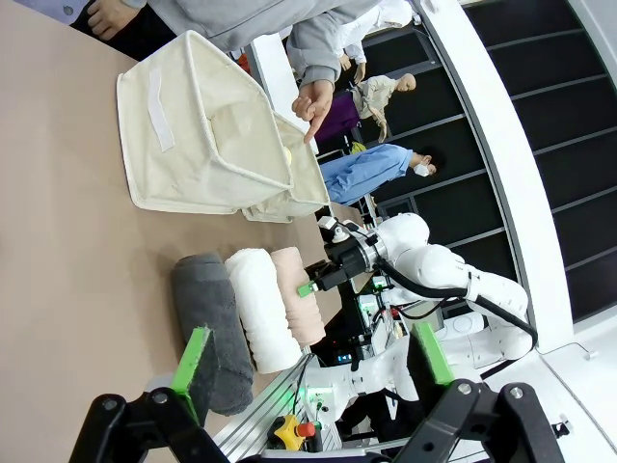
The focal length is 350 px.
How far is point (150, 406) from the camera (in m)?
0.097
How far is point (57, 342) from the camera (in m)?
0.252
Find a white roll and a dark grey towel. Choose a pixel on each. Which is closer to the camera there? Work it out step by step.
White roll: pixel (252, 270), depth ≈ 55.6 cm
Dark grey towel: pixel (204, 299), depth ≈ 40.5 cm
Compare the depths: 40.5 < 55.6
Closer to the camera: dark grey towel
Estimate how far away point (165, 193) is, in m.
0.422
